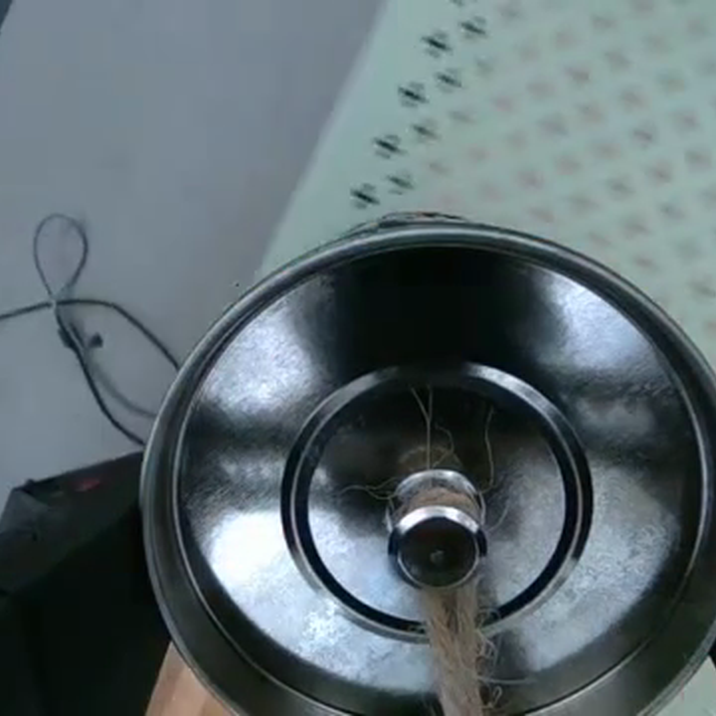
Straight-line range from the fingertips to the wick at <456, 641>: 3 cm.
